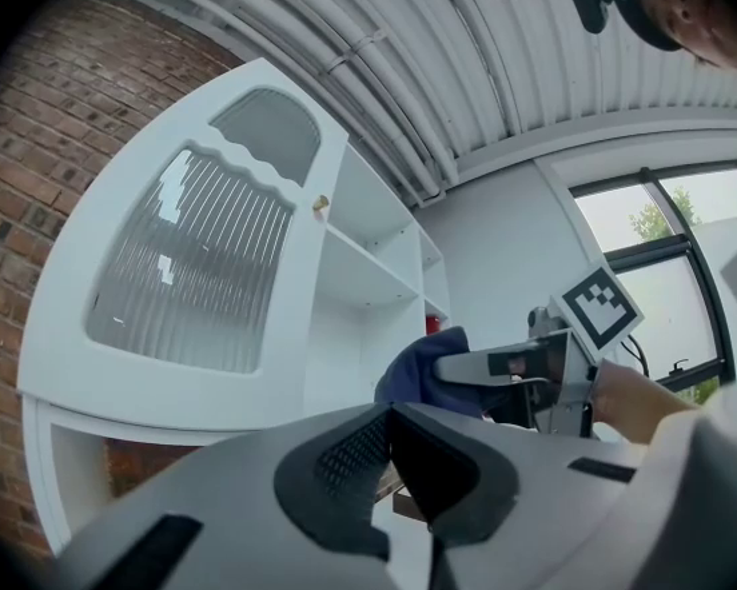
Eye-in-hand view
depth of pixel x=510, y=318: 0.911 m
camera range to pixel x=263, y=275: 0.242 m
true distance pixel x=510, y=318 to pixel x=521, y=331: 0.092 m
